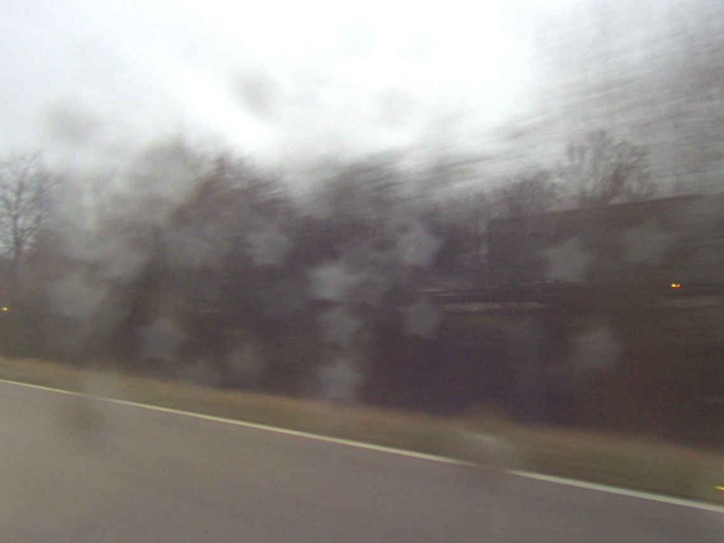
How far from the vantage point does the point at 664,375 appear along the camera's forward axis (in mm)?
8918

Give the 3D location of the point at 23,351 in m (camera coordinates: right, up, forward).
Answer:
(-13.02, -2.99, 24.81)

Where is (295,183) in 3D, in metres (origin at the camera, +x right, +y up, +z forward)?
(-1.62, 2.08, 15.79)

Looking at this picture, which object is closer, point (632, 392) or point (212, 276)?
point (632, 392)

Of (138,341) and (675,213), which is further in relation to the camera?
(138,341)

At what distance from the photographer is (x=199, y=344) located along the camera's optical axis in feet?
53.1

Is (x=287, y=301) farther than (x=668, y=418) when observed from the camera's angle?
Yes

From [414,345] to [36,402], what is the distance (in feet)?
21.8

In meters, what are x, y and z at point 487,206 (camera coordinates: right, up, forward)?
(2.31, 1.17, 11.73)

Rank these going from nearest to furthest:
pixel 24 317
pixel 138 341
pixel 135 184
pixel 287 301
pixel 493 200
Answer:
pixel 493 200 → pixel 287 301 → pixel 138 341 → pixel 135 184 → pixel 24 317

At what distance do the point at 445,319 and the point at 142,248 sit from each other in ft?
38.9

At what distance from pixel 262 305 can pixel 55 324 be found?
12055 mm

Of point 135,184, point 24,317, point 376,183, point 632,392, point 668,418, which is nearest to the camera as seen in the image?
point 668,418

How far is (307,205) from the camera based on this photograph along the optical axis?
1594cm

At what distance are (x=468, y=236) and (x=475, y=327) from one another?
1.64 m

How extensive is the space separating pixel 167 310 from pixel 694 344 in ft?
44.4

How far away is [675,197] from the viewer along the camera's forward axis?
9079 mm

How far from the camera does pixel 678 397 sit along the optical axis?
28.3ft

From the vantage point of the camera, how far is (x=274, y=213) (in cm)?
1672

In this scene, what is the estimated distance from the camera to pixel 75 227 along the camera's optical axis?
24.8 m

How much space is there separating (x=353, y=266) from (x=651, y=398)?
5995mm

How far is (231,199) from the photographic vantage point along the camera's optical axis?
19.2m

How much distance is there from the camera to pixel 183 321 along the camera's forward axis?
55.7 feet
